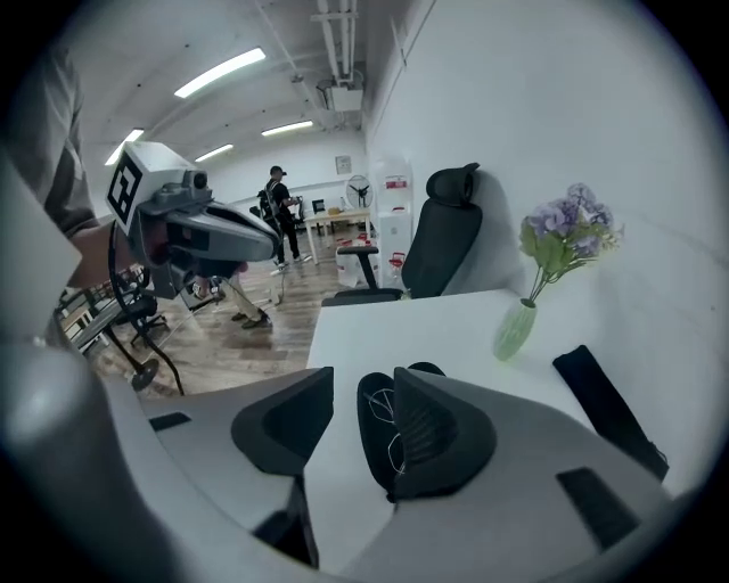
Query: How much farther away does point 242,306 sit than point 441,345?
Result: 112.9 centimeters.
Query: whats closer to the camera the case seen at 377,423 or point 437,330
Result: The case seen at 377,423.
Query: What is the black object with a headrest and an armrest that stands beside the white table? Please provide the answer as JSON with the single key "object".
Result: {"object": "office chair"}
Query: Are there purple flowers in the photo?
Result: Yes, there are.
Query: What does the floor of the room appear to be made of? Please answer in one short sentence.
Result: The floor appears to be made of wood or wood-effect planks.
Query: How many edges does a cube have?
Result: Twelve edges
